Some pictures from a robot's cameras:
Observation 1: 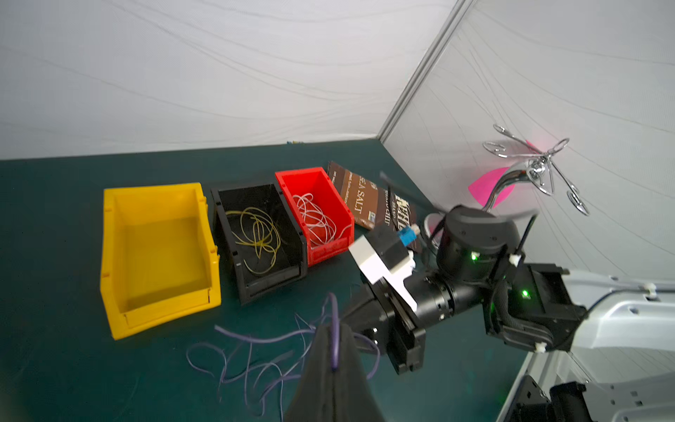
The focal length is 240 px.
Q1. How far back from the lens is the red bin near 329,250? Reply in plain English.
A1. Relative to the camera, the red bin near 329,250 sits at a depth of 18.3 in.

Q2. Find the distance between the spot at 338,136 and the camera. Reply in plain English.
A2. The estimated depth of the spot at 338,136 from the camera is 32.0 in.

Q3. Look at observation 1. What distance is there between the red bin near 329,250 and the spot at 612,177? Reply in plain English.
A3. The real-world distance between the red bin near 329,250 and the spot at 612,177 is approximately 24.6 in.

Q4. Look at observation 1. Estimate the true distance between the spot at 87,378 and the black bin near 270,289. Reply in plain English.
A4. The spot at 87,378 and the black bin near 270,289 sit about 8.7 in from each other.

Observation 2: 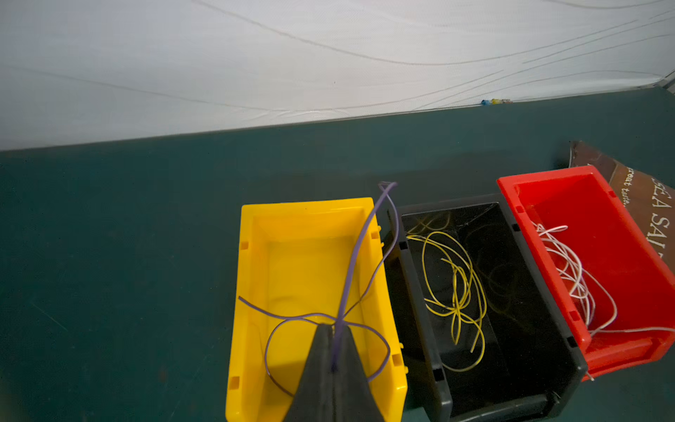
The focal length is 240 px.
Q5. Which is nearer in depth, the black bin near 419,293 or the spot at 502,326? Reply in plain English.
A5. In the comparison between the black bin near 419,293 and the spot at 502,326, the closer to the camera is the black bin near 419,293.

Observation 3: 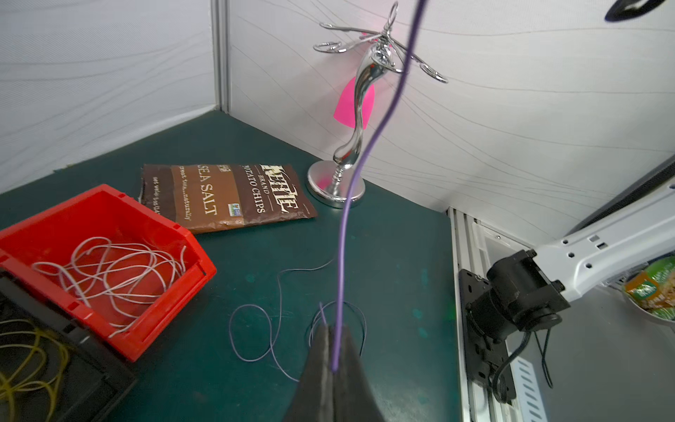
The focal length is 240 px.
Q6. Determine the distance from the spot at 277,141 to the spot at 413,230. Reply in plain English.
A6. The spot at 413,230 lies at a distance from the spot at 277,141 of about 16.5 in.

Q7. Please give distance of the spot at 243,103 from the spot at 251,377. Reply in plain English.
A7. Measured point to point, the spot at 243,103 and the spot at 251,377 are 26.1 in apart.

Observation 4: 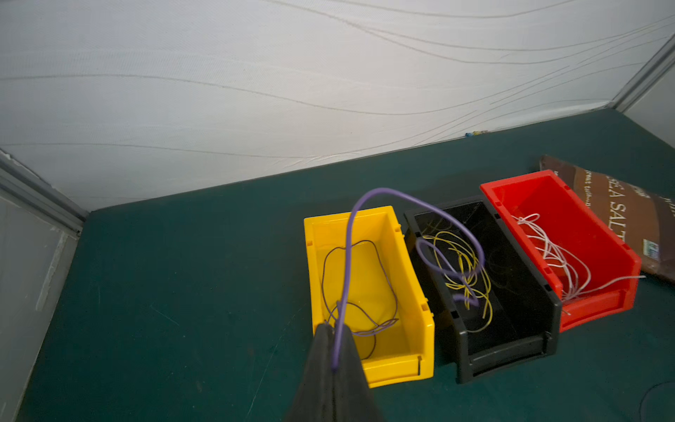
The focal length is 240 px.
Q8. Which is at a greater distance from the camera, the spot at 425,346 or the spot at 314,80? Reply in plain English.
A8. Between the spot at 425,346 and the spot at 314,80, the more distant from the lens is the spot at 314,80.

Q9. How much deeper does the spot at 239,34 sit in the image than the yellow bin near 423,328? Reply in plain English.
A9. The depth of the spot at 239,34 exceeds that of the yellow bin near 423,328 by 1.9 in.

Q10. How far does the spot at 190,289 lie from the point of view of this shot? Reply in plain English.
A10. The camera sees the spot at 190,289 at a depth of 13.1 in.

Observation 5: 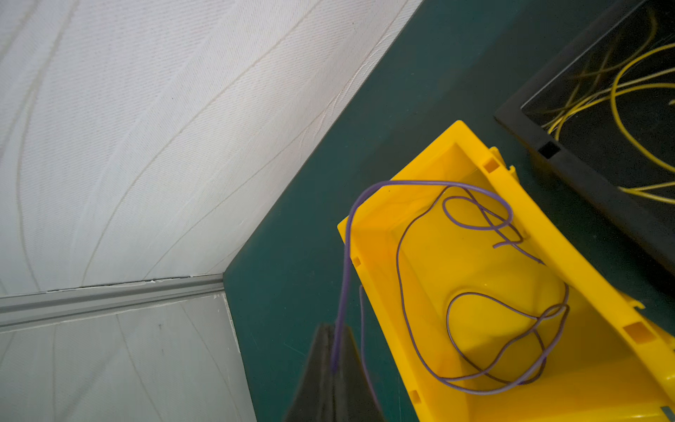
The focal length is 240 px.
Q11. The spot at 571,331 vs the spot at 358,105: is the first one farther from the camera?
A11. No

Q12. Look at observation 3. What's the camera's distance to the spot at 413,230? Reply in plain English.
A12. The range from the camera to the spot at 413,230 is 21.4 in.

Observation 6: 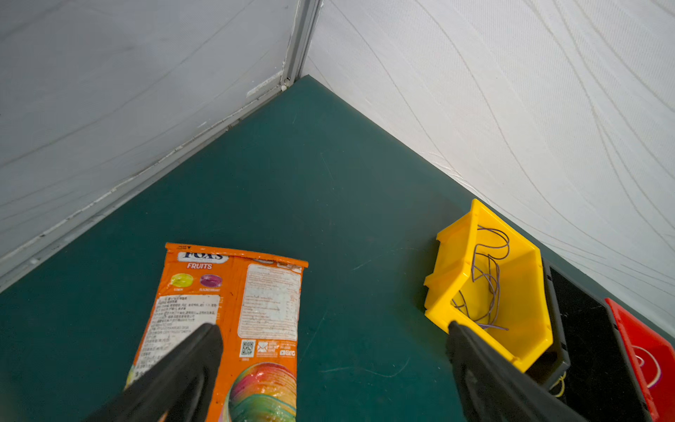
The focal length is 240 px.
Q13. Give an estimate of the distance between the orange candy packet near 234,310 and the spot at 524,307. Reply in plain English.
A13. Going straight from the orange candy packet near 234,310 to the spot at 524,307 covers 13.3 in.

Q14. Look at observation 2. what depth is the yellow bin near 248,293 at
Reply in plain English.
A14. From where the picture was taken, the yellow bin near 248,293 is about 7.1 in away.

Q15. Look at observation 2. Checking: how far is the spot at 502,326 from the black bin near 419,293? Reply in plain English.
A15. Straight-line distance, the spot at 502,326 to the black bin near 419,293: 4.8 in.

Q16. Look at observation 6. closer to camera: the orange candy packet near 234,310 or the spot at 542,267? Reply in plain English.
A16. Between the orange candy packet near 234,310 and the spot at 542,267, the one that comes first in depth is the orange candy packet near 234,310.

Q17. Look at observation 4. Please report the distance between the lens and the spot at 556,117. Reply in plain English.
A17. The z-distance from the camera to the spot at 556,117 is 22.0 in.

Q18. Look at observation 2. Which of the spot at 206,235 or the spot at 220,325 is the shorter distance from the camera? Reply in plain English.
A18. When the spot at 206,235 and the spot at 220,325 are compared by distance to the camera, the closer is the spot at 220,325.

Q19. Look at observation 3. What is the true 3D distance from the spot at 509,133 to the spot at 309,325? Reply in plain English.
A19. The direct distance between the spot at 509,133 and the spot at 309,325 works out to 21.7 in.

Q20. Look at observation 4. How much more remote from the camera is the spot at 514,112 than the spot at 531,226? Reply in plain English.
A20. The depth of the spot at 514,112 exceeds that of the spot at 531,226 by 6.6 in.

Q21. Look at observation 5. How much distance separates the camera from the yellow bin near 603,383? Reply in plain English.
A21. The yellow bin near 603,383 sits 5.3 in from the camera.

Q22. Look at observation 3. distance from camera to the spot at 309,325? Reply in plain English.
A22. The distance from the camera to the spot at 309,325 is 13.3 in.

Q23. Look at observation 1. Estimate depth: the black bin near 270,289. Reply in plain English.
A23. The distance between the lens and the black bin near 270,289 is 15.1 in.

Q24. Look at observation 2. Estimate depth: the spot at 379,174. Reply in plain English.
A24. The distance between the camera and the spot at 379,174 comes out to 12.8 in.

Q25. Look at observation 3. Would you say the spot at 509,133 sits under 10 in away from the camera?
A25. No

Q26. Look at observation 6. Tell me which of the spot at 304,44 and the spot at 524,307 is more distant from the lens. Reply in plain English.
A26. Of the two, the spot at 304,44 and the spot at 524,307, the farther is the spot at 304,44.

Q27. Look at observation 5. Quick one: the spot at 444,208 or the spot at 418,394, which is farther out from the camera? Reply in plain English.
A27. Between the spot at 418,394 and the spot at 444,208, the greater distance from the camera belongs to the spot at 444,208.

